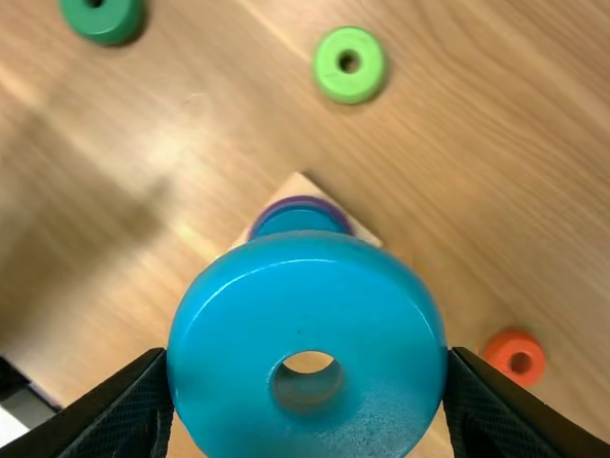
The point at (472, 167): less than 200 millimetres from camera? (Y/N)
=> N.
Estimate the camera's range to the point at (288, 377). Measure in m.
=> 0.099 metres.
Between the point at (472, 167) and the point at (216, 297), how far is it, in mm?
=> 273 millimetres.
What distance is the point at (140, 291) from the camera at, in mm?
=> 320 millimetres.
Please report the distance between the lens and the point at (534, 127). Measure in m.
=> 0.298 metres.
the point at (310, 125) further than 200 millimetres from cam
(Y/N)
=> Y.
